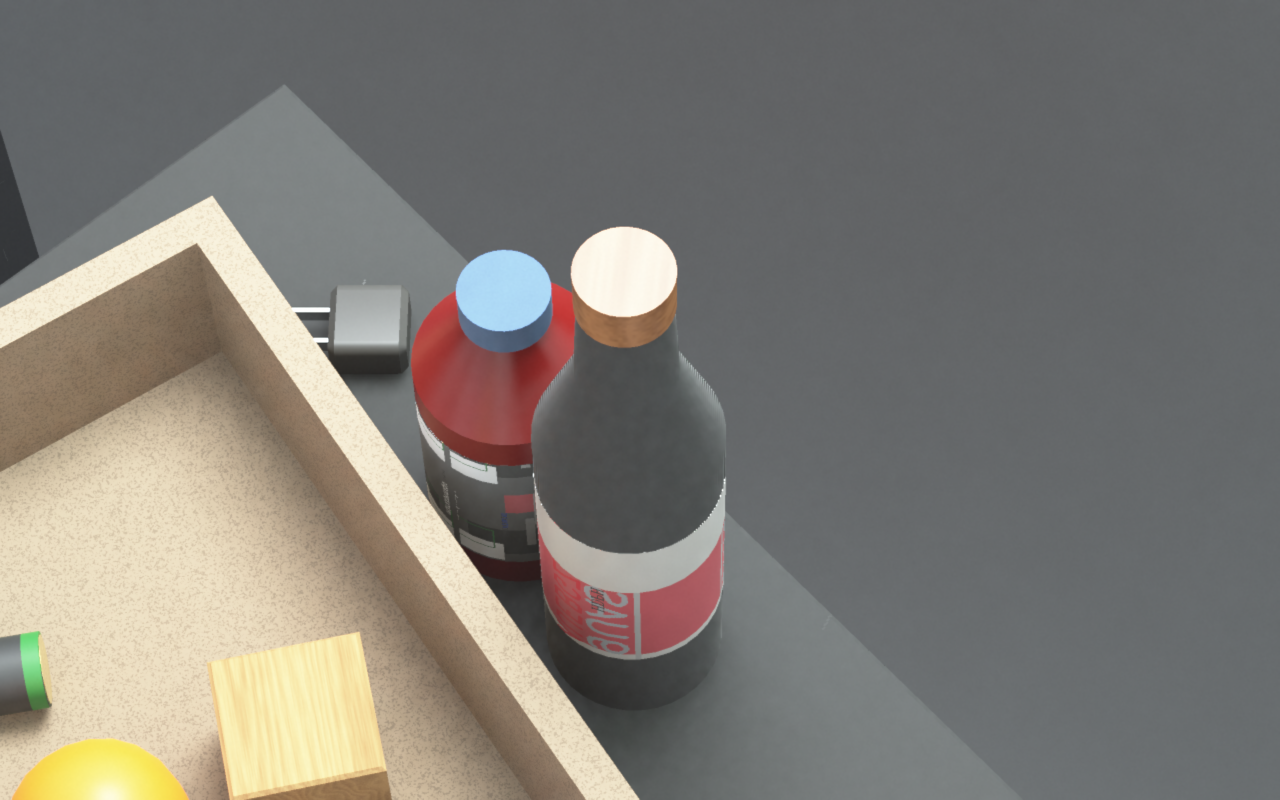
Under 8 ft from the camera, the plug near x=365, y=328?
Yes.

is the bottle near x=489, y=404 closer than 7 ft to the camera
Yes.

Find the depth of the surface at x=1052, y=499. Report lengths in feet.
6.7 ft.

